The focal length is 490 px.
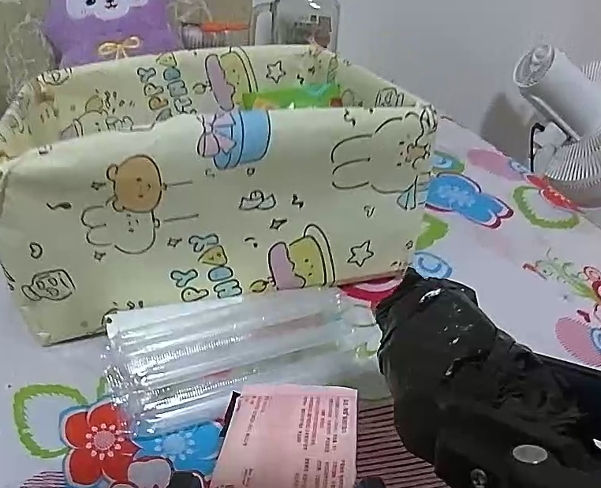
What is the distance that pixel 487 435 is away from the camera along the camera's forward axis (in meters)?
0.092

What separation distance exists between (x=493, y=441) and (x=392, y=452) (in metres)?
0.092

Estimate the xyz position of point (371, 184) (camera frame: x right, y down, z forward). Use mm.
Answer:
(32, -28, 219)

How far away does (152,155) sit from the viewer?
17.0 cm

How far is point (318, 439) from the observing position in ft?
0.418

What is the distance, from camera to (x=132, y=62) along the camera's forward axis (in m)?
0.286

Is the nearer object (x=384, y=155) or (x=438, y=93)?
(x=384, y=155)

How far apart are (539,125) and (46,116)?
2.319 ft

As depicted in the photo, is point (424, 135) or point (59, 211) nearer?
point (59, 211)

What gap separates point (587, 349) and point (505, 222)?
12.6 centimetres

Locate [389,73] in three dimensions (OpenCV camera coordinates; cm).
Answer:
(14.0, -27.7, 73.5)

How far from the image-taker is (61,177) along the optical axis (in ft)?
0.524

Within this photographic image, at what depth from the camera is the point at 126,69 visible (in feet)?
0.937

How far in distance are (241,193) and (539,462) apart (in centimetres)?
15.1

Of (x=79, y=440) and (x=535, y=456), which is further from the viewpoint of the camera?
(x=79, y=440)

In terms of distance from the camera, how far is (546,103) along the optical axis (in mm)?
680

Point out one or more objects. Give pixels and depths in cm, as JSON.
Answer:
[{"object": "yellow fabric box", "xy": [205, 205], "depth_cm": 19.1}]

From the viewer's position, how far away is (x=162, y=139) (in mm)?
170
